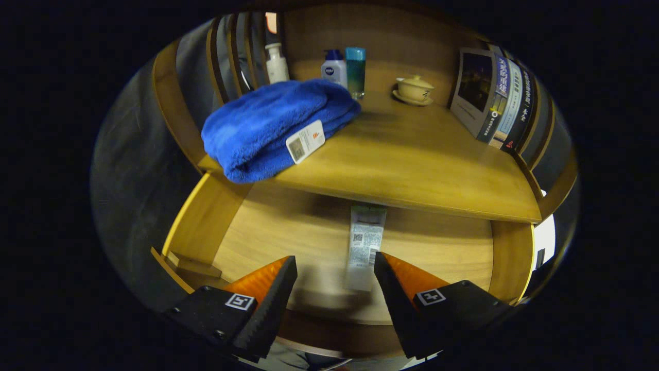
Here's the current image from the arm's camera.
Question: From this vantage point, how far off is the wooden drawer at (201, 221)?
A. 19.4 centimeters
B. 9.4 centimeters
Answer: A. 19.4 centimeters

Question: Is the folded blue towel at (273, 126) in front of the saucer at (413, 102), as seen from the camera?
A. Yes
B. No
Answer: A. Yes

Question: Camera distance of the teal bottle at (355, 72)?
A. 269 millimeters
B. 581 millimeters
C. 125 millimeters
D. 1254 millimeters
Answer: A. 269 millimeters

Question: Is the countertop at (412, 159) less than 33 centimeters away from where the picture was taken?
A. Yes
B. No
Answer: A. Yes

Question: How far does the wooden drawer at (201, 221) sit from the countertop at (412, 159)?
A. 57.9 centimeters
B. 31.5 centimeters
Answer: B. 31.5 centimeters

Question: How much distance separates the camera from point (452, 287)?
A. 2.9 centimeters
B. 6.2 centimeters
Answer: B. 6.2 centimeters

